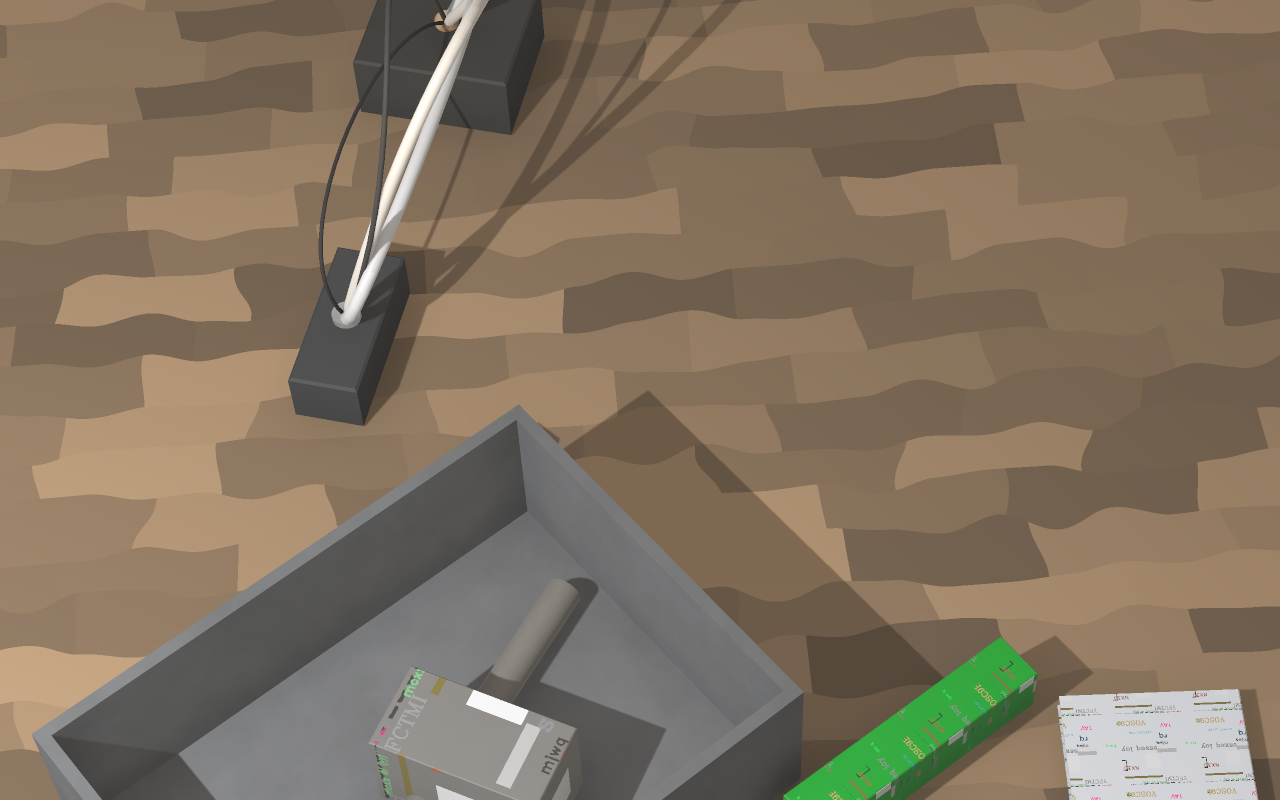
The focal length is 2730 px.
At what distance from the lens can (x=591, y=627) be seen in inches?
76.14

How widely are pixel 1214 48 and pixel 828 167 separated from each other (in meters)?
0.341

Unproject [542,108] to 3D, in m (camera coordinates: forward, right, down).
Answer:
(2.220, -0.079, -0.237)

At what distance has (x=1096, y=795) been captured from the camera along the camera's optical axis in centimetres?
183.4

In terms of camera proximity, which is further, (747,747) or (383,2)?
(383,2)

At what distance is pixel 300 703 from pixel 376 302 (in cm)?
32.3

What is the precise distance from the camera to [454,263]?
213.1 centimetres

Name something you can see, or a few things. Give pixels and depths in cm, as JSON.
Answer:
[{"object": "box", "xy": [470, 746], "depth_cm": 179.4}]

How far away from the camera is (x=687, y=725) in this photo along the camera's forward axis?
1.886m

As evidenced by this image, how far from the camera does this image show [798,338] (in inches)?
81.83

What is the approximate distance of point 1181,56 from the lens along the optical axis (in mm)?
2231

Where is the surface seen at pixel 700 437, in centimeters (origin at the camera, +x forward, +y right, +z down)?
(202.9, 4.5, 2.8)

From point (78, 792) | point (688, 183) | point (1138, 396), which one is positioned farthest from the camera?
point (688, 183)

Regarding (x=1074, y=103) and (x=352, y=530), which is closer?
(x=352, y=530)

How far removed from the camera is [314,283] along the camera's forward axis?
2124 millimetres

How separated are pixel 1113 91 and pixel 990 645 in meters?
0.560

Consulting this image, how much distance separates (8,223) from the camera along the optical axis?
2.168 m

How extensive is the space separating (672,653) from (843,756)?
0.502 feet
